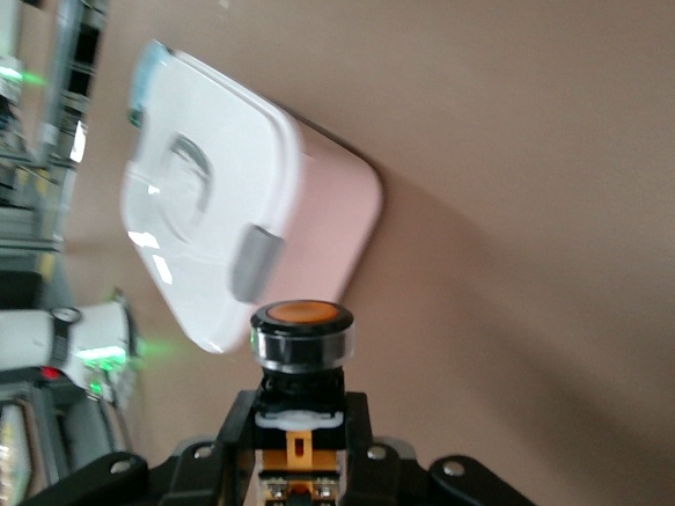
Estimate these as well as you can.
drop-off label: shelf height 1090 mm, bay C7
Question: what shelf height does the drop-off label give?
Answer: 1090 mm

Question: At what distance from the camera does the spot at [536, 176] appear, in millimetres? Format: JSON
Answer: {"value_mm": 356}

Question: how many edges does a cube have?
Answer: a cube has 12 edges.

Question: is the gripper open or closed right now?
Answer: it's closed around a small round object.

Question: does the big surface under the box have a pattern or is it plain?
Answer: plain, no pattern

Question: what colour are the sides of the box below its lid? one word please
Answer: pink

